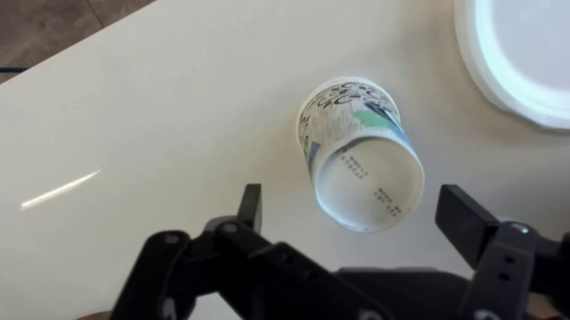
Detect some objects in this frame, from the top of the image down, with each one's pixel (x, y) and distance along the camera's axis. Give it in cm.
white plastic lid: [516, 52]; 26.7 cm
paper cup: [366, 174]; 17.3 cm

